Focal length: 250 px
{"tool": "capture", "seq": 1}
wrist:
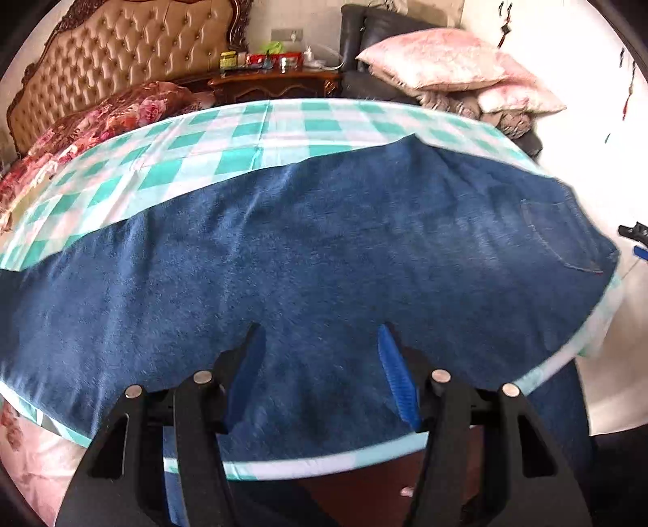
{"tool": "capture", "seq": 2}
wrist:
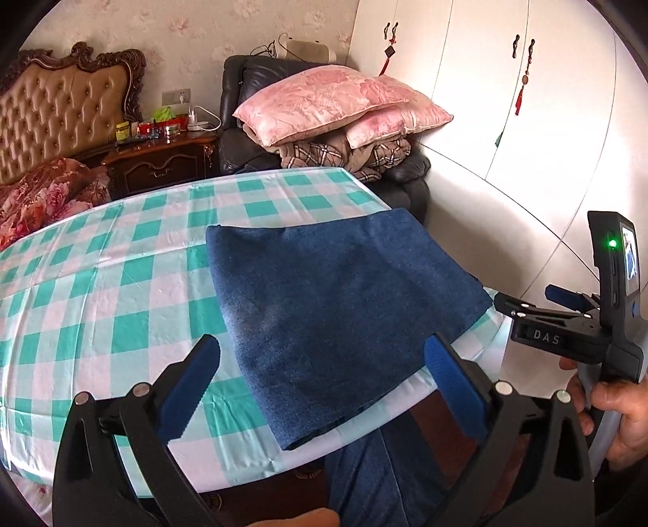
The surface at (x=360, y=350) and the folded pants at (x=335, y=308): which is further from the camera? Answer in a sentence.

The folded pants at (x=335, y=308) lie farther out.

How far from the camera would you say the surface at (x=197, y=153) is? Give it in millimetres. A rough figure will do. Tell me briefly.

Roughly 978 millimeters from the viewpoint.

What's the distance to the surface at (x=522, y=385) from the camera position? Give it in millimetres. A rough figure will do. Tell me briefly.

779 millimeters, roughly.

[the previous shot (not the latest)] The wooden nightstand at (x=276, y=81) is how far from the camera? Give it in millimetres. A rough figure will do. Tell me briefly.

Approximately 848 millimeters.

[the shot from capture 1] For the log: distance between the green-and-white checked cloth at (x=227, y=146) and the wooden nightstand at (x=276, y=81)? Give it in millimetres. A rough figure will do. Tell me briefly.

approx 825 millimeters

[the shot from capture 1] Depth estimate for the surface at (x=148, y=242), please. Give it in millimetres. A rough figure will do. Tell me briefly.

About 187 millimeters from the camera.

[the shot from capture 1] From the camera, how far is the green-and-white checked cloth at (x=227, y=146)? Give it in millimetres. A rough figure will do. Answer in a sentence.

It's 308 millimeters away.

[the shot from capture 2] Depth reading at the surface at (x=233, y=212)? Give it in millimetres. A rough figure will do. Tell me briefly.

432 millimeters.

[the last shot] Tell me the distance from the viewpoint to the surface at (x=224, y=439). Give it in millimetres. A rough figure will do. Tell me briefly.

175 millimeters from the camera.

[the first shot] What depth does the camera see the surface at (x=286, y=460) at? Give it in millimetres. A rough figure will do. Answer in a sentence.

It's about 102 millimeters away.

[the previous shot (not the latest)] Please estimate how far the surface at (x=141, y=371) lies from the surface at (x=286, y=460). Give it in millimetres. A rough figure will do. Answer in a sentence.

I'd say 104 millimeters.

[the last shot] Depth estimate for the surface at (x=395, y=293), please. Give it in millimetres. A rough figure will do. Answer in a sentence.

It's 302 millimeters away.

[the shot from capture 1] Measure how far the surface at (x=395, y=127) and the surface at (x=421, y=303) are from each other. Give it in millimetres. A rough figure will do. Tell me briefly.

Somewhere around 353 millimeters.

